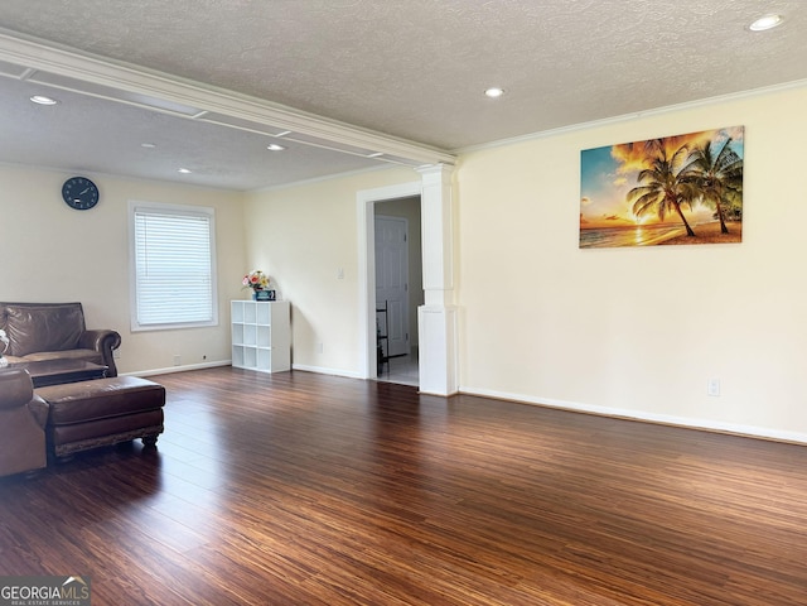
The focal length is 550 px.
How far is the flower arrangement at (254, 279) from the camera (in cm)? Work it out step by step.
Edges: (242, 280), (270, 280)
Real size ≈ 38.3 cm
Size in the image = 270 − 242 = 28 px
Depth = focal length × real size ÷ size in the image = 550 × 38.3 ÷ 28 = 752.3 cm
